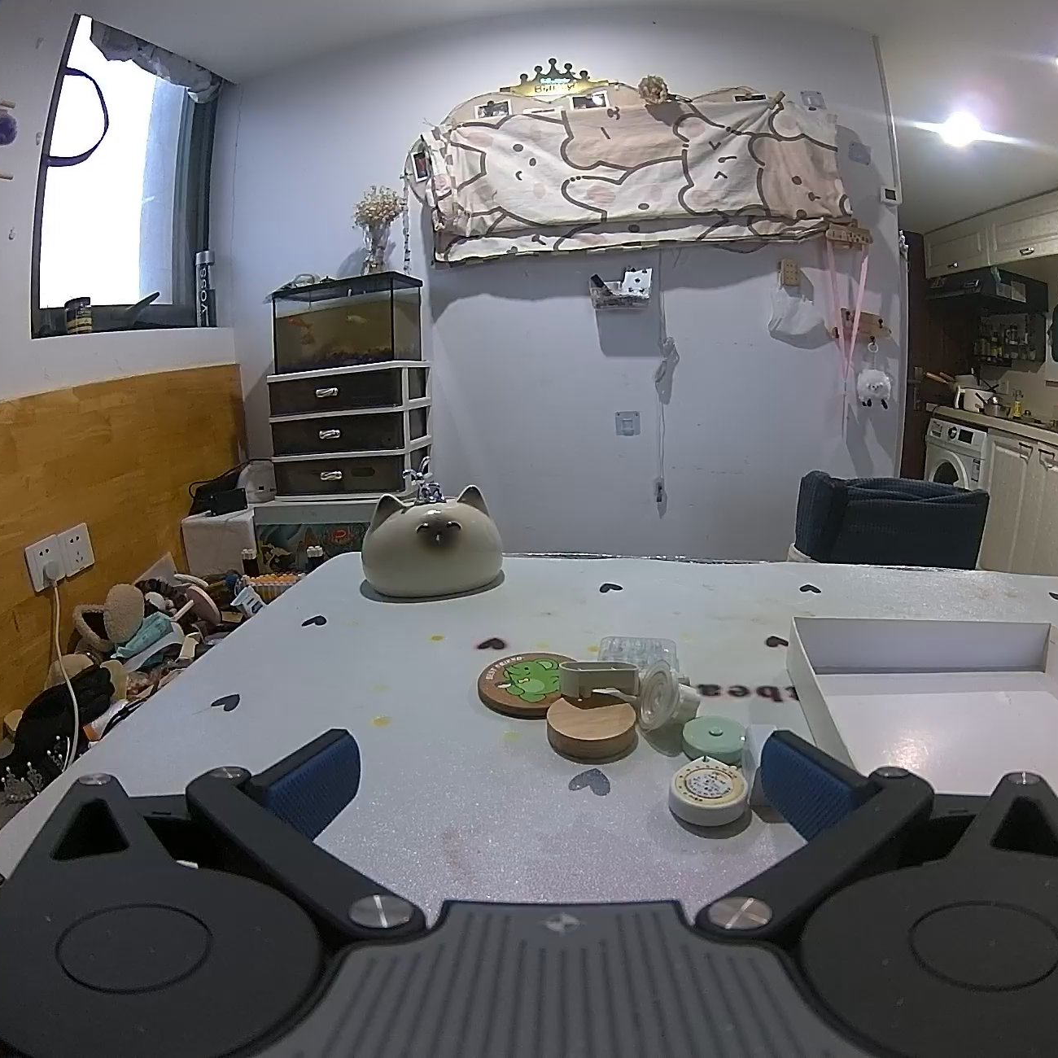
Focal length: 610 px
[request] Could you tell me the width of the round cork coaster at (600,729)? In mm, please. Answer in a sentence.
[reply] The estimated width of the round cork coaster at (600,729) is 64 mm.
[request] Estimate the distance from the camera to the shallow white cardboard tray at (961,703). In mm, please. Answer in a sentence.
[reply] The estimated depth of the shallow white cardboard tray at (961,703) from the camera is 451 mm.
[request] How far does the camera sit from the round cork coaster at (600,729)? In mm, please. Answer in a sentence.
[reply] The round cork coaster at (600,729) has a depth from the camera of 429 mm.
